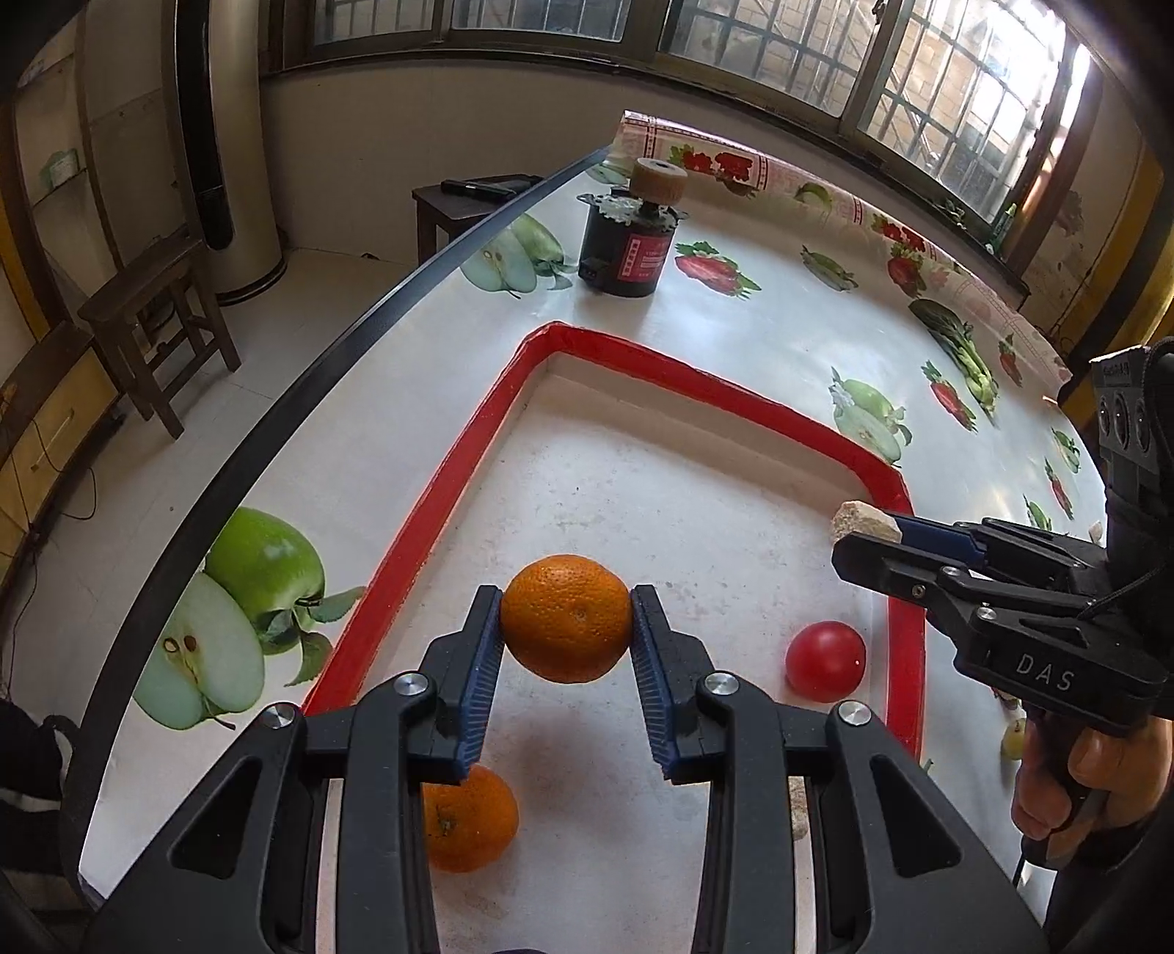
Q: Moving the beige chunk near (853, 518) the least distance sideways to touch a side border, which border, left or right, would it touch?
A: right
Q: Suppose the image is rotated 180 degrees. Which of the cork stopper near (658, 180) or the red tomato near (825, 654) would end up nearer the top edge?
A: the red tomato
Q: Packing a shelf left to right in the order shown in the photo, does the small orange near (564, 610) go in before or after the red tomato near (825, 654)?
A: before
Q: Which sits closer to the frame's right border: the beige chunk near (853, 518) or the cork stopper near (658, 180)?
A: the beige chunk
